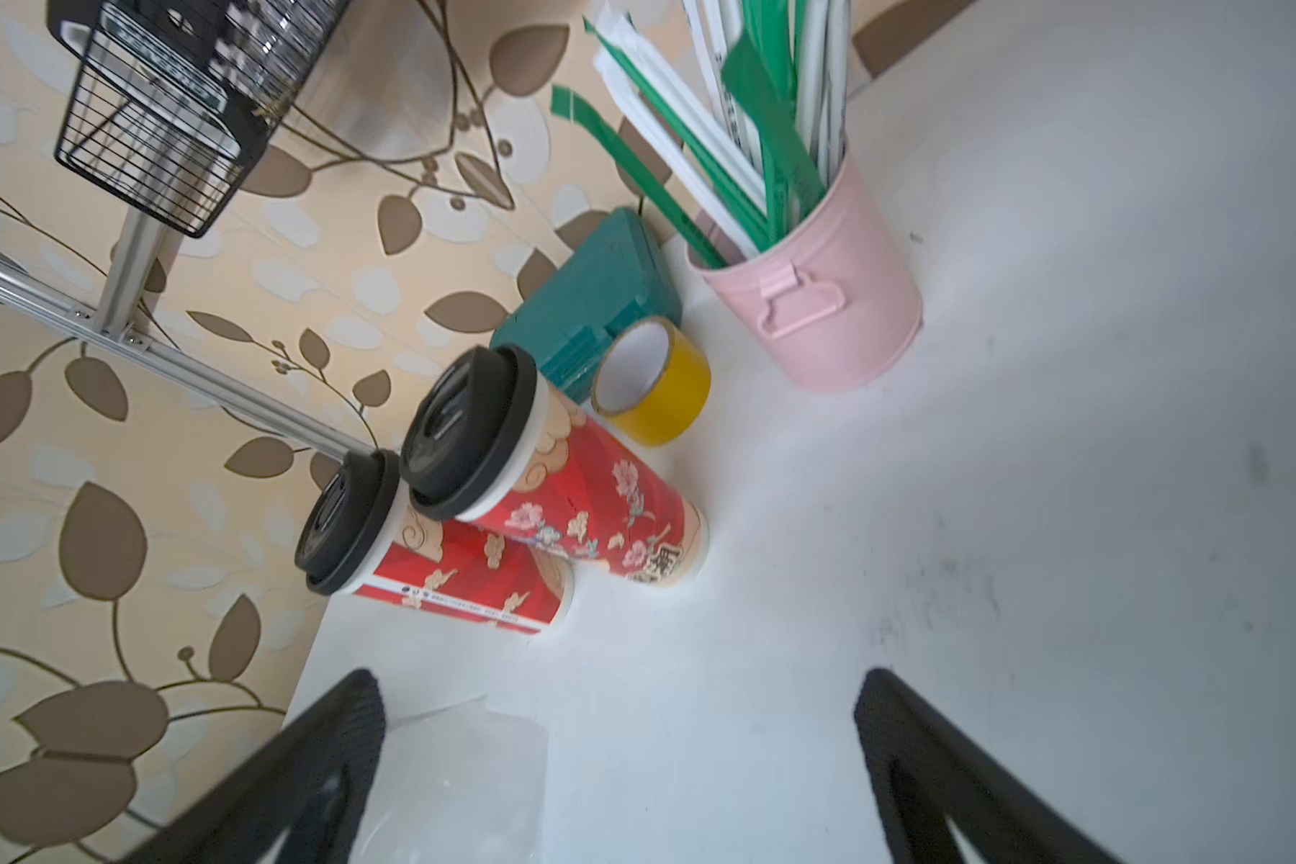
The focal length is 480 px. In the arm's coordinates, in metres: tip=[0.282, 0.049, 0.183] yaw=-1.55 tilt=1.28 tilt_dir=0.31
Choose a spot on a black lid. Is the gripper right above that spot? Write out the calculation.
Black lid: pixel (472, 412)
Where the gripper would land: (918, 784)
Gap right in the picture ≈ -0.080 m
Gap up in the picture ≈ 0.113 m
Picture right, in the arm's axes = (cos(yaw), sin(yaw)) = (cos(-1.55), sin(-1.55)) = (0.021, -1.000)
Picture up, in the arm's axes = (-sin(yaw), cos(yaw)) = (1.000, 0.021)
Move = gap right × picture right + gap up × picture up = -0.080 × (0.021, -1.000) + 0.113 × (1.000, 0.021) = (0.111, 0.082) m
Target = tip + move = (0.282, 0.049) + (0.111, 0.082) = (0.393, 0.131) m
Distance to move = √(0.111² + 0.082²) = 0.138 m
Lined up (within 0.02 m)? 0.138 ≥ 0.02, so no
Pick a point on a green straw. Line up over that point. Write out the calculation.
Green straw: pixel (741, 85)
Where the gripper would land: (918, 784)
Gap right in the picture ≈ 0.063 m, ignoring height (the point only appears left of the landing spot because of the viewpoint)
Gap up in the picture ≈ 0.177 m
Picture right, in the arm's axes = (cos(yaw), sin(yaw)) = (cos(-1.55), sin(-1.55)) = (0.021, -1.000)
Picture up, in the arm's axes = (-sin(yaw), cos(yaw)) = (1.000, 0.021)
Move = gap right × picture right + gap up × picture up = 0.063 × (0.021, -1.000) + 0.177 × (1.000, 0.021) = (0.178, -0.059) m
Target = tip + move = (0.282, 0.049) + (0.178, -0.059) = (0.460, -0.010) m
Distance to move = √(0.178² + (-0.059)²) = 0.188 m
Lined up already (within 0.02 m)? 0.188 ≥ 0.02, so no
